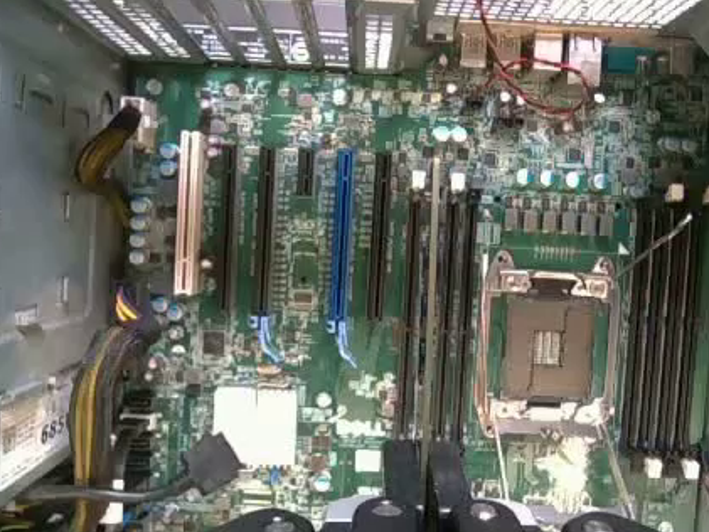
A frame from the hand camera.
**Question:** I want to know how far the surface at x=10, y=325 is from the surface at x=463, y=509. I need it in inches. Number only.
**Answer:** 8

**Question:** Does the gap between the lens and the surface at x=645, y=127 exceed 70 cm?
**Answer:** No.

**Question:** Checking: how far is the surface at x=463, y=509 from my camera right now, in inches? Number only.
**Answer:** 4

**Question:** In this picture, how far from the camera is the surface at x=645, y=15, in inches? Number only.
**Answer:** 12

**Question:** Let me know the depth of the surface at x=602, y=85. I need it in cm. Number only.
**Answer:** 35

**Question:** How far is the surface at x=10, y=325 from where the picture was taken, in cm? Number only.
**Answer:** 26

